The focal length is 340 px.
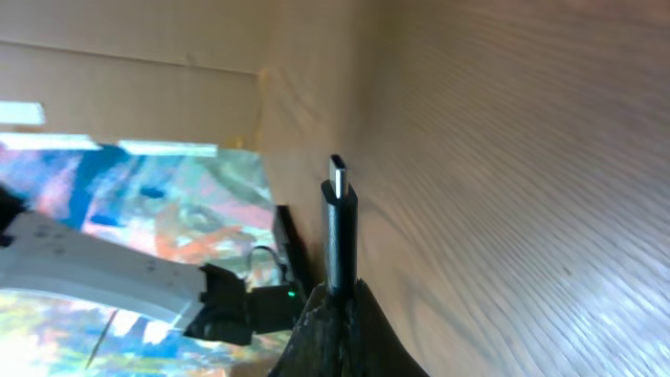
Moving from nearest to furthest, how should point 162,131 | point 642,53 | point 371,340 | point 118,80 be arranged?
point 371,340
point 642,53
point 118,80
point 162,131

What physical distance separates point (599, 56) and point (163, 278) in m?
0.414

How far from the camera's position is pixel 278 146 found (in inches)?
27.45

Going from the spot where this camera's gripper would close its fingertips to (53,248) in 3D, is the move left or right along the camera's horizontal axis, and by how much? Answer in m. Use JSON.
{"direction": "left", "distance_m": 0.261}

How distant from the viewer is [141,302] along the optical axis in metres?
0.358

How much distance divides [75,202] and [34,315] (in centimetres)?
47.9

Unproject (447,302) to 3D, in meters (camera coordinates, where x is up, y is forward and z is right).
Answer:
(-0.082, 0.240, 0.082)

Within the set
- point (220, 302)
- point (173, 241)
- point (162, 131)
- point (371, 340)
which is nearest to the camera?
point (371, 340)

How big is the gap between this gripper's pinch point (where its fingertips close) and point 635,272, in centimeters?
13.3

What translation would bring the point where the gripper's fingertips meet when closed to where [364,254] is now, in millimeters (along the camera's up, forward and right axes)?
(-36, 258, 34)

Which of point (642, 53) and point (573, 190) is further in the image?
point (573, 190)

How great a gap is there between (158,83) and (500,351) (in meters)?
0.843

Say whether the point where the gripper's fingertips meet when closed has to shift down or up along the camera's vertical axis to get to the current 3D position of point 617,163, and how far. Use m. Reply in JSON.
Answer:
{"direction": "up", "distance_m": 0.045}

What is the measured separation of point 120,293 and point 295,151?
33.3 cm

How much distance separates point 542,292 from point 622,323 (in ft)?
0.115

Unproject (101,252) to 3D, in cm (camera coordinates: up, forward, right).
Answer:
(-6.8, 34.6, -23.7)

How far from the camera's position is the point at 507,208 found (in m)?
0.196

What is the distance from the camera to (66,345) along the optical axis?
45.77 inches

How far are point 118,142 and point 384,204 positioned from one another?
0.781 metres

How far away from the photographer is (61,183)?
2.776 feet

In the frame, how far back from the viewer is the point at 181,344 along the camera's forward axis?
1349 mm

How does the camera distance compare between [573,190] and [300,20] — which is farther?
[300,20]

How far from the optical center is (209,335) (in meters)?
0.404

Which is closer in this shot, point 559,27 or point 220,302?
point 559,27

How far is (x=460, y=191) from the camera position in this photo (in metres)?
0.230

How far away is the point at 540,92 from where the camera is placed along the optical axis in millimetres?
177

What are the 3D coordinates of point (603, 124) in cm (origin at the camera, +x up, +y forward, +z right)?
(2.8, 15.0, 12.1)
